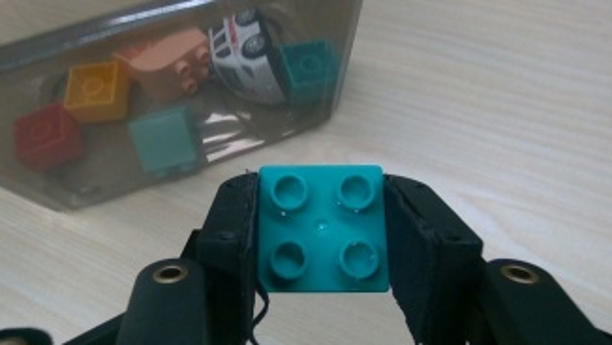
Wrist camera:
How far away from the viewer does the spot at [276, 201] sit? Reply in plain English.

Relative to the camera, the spot at [276, 201] sits at a depth of 3.8in.

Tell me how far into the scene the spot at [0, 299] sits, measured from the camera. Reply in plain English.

Seen from the camera, the spot at [0, 299] lies at a depth of 8.5in.

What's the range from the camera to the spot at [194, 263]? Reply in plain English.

The camera sees the spot at [194, 263] at a depth of 2.8in.

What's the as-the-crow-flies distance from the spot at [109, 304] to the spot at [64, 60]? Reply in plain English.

The estimated distance from the spot at [64, 60] to the spot at [109, 304] is 5.5in.

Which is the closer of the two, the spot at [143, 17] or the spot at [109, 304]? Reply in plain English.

The nearer to the camera, of the spot at [143, 17] and the spot at [109, 304], is the spot at [143, 17].

